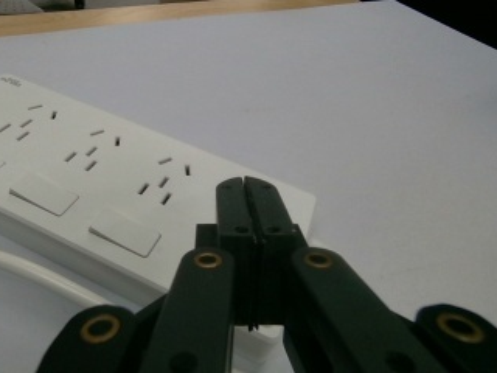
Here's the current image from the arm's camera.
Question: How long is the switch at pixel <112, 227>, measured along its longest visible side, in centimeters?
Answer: 3.0 centimeters.

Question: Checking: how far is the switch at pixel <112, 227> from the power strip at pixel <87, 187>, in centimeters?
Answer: 2.8 centimeters.

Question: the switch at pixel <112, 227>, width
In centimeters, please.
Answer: 1.2 centimeters.

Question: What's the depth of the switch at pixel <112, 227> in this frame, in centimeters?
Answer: 14.8 centimeters.

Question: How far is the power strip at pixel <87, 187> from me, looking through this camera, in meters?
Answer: 0.163 meters.

